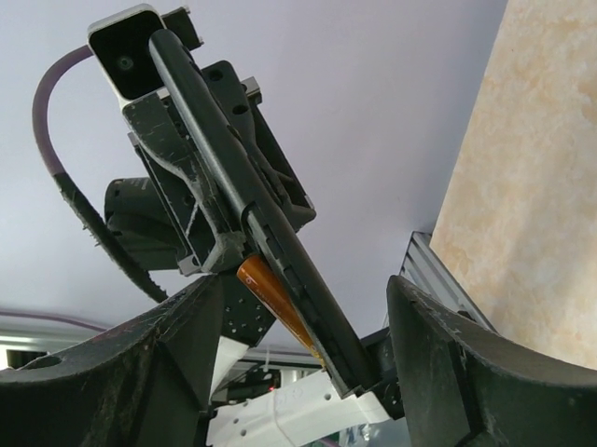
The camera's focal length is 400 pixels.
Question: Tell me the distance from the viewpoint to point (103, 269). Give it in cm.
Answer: Around 69.0 centimetres.

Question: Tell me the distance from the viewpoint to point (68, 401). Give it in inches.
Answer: About 2.2 inches.

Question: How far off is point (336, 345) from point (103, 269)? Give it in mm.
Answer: ~678 millimetres

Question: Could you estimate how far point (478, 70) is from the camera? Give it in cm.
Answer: Roughly 59.9 centimetres from the viewpoint.

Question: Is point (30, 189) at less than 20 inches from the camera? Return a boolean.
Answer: False

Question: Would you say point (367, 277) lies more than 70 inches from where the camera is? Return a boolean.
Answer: False

